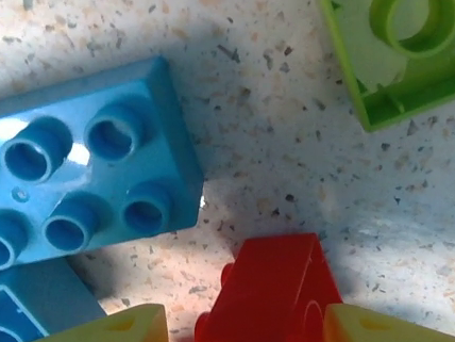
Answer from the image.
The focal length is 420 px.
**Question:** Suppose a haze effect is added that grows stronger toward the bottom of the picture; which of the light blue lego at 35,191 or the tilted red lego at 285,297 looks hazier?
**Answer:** the tilted red lego

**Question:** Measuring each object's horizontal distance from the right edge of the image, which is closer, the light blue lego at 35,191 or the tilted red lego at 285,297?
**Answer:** the tilted red lego

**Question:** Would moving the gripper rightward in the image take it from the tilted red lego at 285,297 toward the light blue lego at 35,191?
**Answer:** no

